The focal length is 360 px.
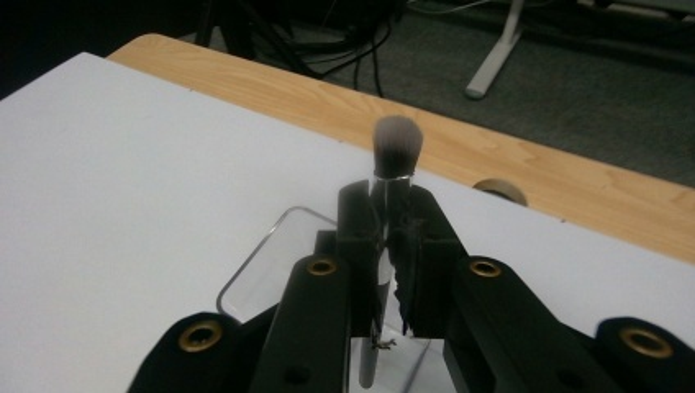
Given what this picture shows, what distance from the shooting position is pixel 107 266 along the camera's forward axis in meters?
0.279

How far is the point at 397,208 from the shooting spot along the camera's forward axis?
92 millimetres

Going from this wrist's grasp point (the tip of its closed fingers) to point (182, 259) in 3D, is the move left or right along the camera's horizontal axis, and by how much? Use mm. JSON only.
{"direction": "left", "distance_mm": 137}

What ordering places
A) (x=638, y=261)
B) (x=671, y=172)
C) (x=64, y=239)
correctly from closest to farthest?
(x=638, y=261) < (x=64, y=239) < (x=671, y=172)

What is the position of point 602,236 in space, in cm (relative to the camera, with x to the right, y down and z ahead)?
(19.3, 3.1, 26.7)

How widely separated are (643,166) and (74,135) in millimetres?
1428

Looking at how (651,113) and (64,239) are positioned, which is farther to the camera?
(651,113)

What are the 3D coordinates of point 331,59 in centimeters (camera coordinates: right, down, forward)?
(-6.6, -59.9, 156.3)

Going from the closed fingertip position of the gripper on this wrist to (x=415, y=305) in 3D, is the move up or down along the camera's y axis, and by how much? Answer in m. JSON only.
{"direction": "down", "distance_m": 0.018}

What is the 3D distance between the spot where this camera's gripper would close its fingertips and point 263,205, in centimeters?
20.8

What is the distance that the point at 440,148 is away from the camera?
36.0 cm

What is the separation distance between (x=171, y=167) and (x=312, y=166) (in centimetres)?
13.6

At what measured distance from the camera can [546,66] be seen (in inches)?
56.29

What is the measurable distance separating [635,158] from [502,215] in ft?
3.845

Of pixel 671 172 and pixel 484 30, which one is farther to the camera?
pixel 484 30

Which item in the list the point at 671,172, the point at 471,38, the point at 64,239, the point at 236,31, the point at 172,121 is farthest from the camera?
the point at 471,38

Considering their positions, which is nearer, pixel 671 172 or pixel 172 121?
pixel 172 121

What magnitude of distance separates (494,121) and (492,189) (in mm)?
1056

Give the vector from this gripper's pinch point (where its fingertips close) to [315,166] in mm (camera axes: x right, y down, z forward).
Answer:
(-38, -34, 215)

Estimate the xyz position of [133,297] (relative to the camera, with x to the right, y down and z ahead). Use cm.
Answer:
(-15.8, 7.5, 26.2)

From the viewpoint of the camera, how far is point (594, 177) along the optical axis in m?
0.326

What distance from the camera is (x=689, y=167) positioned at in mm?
1096

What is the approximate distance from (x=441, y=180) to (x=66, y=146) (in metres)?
0.379

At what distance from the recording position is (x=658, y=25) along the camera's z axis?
1.499 meters

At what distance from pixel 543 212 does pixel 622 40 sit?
1.689 metres

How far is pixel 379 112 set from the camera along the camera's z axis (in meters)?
0.398

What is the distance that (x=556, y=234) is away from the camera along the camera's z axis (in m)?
0.271
